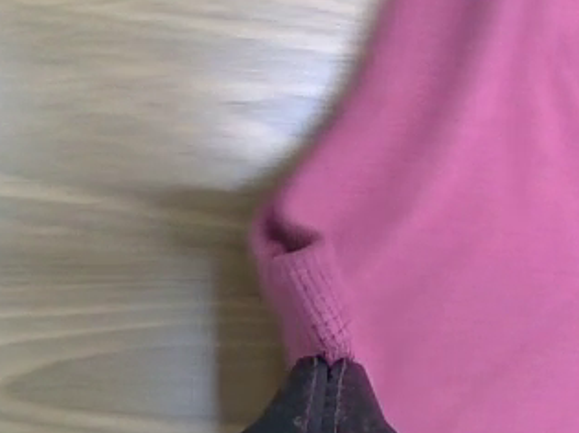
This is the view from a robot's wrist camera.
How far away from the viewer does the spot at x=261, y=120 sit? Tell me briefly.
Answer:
Estimated at 187 mm.
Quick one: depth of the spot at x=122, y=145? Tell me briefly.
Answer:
Looks like 178 mm.
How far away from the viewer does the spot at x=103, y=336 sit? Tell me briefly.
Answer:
Around 186 mm.
